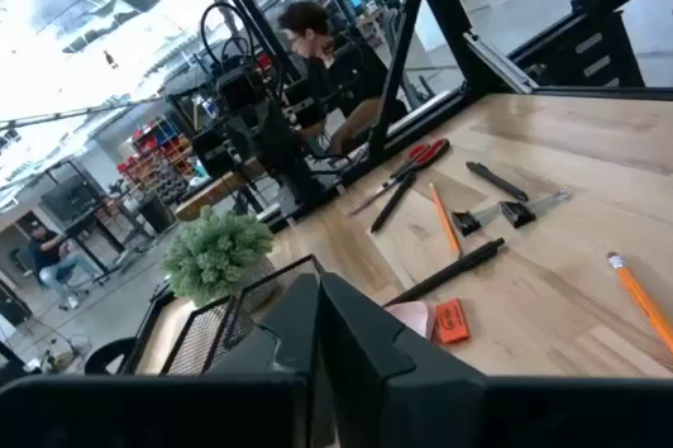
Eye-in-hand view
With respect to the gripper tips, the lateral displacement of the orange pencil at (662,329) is 20.0 cm to the right.
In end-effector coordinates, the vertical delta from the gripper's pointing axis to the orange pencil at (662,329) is 7.8 cm down.
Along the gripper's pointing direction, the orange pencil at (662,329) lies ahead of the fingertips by 9.8 cm.
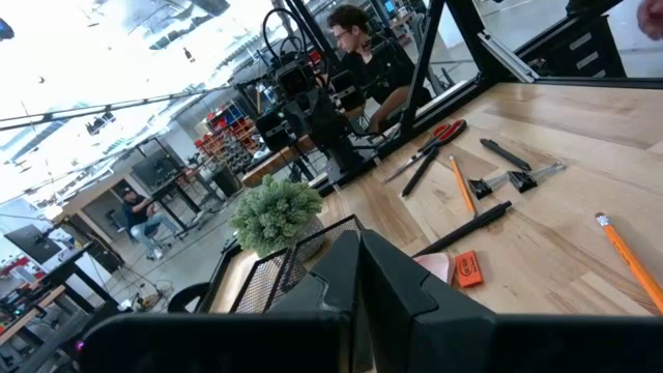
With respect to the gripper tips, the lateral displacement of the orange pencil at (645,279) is 19.9 cm to the right.
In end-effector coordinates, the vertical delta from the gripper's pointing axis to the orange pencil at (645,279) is 7.8 cm down.
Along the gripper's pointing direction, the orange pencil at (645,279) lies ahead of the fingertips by 9.4 cm.
